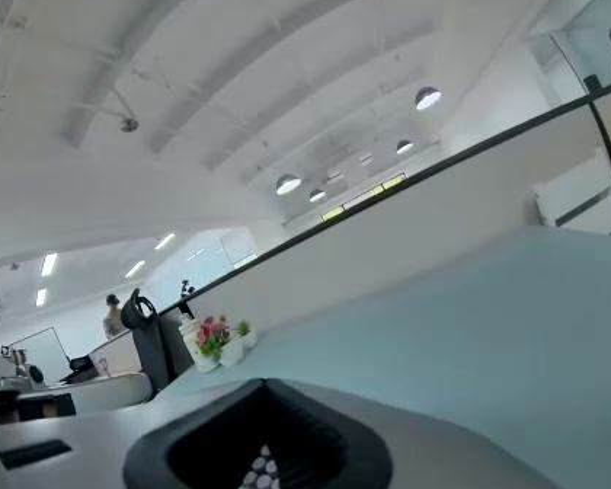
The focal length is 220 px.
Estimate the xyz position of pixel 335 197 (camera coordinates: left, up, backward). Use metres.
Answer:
(-0.903, 1.415, -6.630)

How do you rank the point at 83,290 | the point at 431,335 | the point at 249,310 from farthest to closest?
the point at 83,290, the point at 249,310, the point at 431,335

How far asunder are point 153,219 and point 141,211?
0.678 feet

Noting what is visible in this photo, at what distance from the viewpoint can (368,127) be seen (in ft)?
18.859

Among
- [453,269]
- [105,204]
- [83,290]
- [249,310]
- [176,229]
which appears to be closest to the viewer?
[453,269]

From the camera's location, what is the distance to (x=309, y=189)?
6.565 meters

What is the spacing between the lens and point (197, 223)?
11.671ft

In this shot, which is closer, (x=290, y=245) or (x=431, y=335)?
(x=431, y=335)

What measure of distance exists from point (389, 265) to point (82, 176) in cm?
338.0

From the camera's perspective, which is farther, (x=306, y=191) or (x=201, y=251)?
(x=306, y=191)

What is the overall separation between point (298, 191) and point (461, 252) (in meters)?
6.319

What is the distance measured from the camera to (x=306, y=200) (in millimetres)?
6696

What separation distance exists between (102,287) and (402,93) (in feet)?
29.679

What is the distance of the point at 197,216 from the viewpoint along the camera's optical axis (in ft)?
11.877

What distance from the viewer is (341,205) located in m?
6.637

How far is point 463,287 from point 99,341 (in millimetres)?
7261

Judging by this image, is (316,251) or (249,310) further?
(249,310)

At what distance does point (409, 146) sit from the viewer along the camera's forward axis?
5654 mm

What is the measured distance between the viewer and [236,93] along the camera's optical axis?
9.914 feet

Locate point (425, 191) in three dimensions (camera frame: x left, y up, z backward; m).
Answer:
(-0.333, 0.149, -0.586)

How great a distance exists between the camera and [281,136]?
4.584 meters

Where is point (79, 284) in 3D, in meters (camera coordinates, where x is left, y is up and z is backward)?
(5.757, -0.894, -3.804)

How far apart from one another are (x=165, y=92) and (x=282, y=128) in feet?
8.304
